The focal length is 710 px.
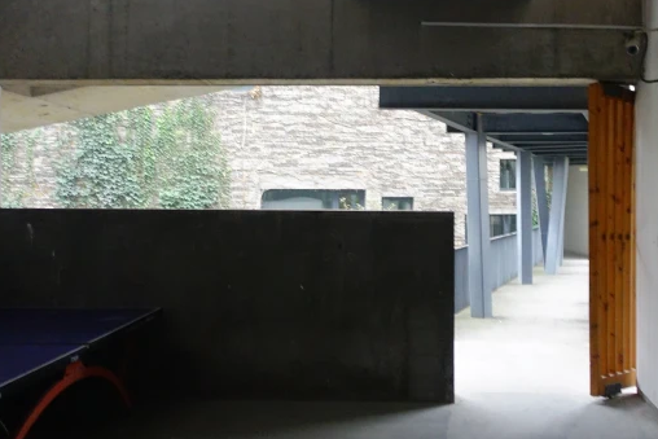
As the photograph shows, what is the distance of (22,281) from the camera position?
5817mm

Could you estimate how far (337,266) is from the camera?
5458 mm

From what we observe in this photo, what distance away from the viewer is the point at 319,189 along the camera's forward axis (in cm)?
1951

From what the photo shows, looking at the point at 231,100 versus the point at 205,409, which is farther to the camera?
the point at 231,100

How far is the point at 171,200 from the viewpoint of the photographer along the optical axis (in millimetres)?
20259

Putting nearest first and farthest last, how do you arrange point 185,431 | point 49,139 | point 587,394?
1. point 185,431
2. point 587,394
3. point 49,139

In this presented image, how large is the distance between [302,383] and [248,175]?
48.4 feet

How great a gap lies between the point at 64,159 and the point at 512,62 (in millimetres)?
16280

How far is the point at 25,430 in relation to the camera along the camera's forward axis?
363 centimetres

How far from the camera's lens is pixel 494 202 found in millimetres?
19549

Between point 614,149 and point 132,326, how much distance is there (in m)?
3.89

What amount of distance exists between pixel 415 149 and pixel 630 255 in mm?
13734

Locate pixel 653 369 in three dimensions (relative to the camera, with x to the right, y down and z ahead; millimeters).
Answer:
(2362, 1096, 5072)

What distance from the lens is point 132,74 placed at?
18.8 feet

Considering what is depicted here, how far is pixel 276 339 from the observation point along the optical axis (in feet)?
18.1

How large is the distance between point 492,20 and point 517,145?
8.49m

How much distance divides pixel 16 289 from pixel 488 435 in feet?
12.4

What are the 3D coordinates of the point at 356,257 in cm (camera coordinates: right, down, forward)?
(22, 28, 544)

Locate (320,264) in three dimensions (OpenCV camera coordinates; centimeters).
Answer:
(-6, 34, 548)

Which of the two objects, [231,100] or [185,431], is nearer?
[185,431]

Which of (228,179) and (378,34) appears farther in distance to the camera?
(228,179)

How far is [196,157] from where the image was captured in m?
20.1

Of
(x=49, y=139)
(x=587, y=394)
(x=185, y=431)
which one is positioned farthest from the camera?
(x=49, y=139)
